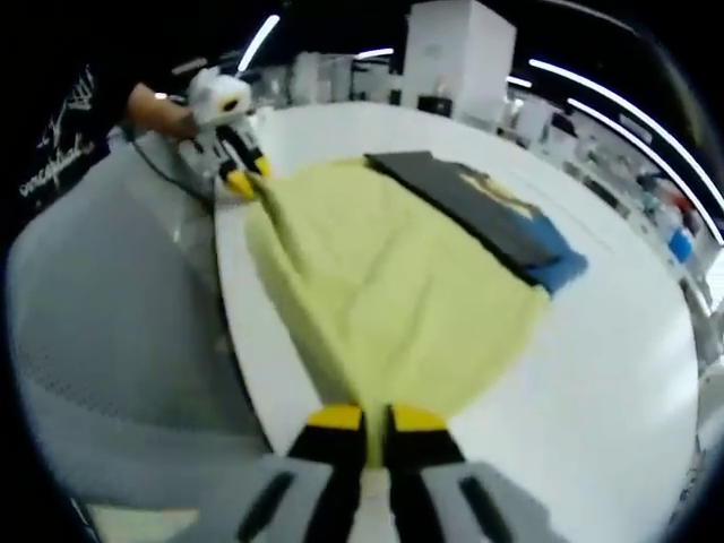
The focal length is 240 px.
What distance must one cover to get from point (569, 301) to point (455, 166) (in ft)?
0.988

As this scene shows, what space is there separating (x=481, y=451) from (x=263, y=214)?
287mm

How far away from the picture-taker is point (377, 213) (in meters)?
0.240

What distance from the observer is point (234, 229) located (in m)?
0.224

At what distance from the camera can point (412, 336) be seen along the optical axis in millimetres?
137

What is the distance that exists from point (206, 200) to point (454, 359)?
0.364 metres

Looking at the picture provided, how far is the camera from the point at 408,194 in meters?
0.272

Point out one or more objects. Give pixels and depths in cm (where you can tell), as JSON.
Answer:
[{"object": "bench", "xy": [612, 362]}, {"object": "garment", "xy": [385, 294], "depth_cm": 15.5}]

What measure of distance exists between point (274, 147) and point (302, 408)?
0.533 meters

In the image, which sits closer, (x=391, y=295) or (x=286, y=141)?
(x=391, y=295)

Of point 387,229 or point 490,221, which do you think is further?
point 490,221

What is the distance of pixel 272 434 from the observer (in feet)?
0.348

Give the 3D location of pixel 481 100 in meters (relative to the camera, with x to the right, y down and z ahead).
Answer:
(1.234, -2.149, 1.816)

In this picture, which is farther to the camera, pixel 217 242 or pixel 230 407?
pixel 217 242

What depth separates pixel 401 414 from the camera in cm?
9.7

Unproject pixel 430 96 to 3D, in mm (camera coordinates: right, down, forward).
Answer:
(646, -2137, 1910)

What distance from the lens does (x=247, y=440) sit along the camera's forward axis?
0.105 metres

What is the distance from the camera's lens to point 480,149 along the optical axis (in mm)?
531
